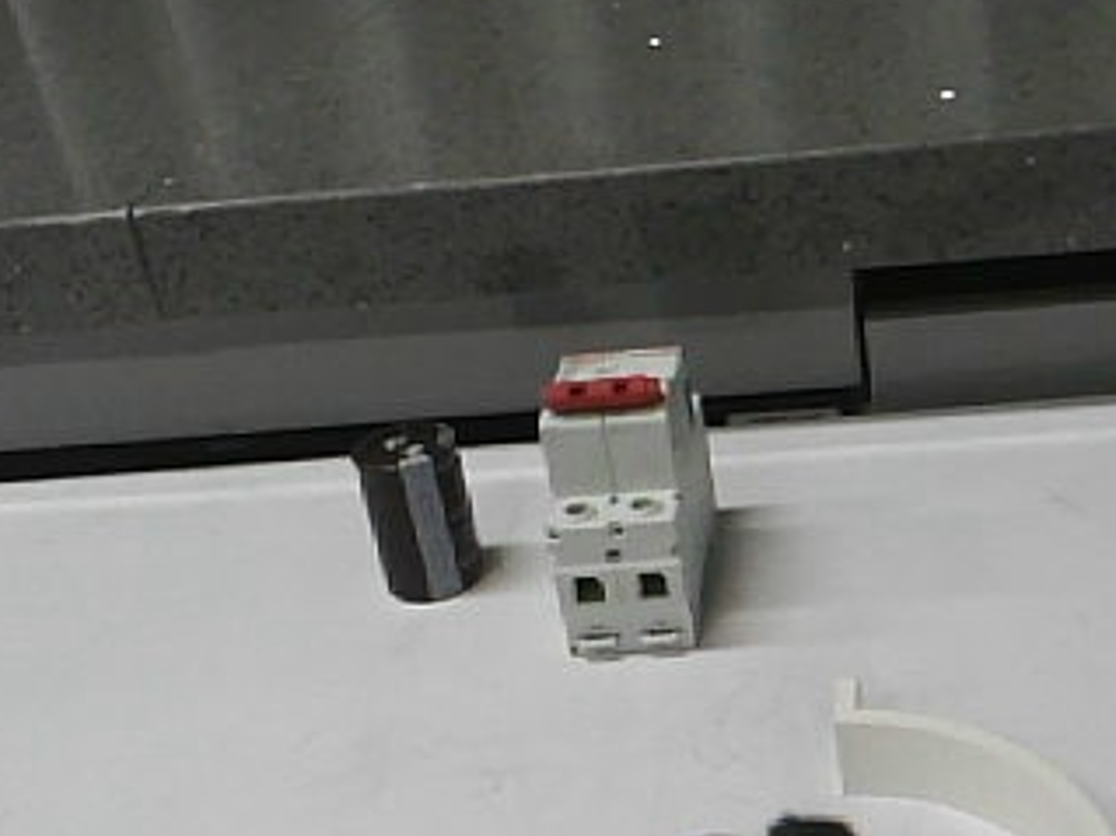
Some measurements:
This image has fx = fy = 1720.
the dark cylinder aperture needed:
2.8 centimetres
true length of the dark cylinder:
5.0 centimetres
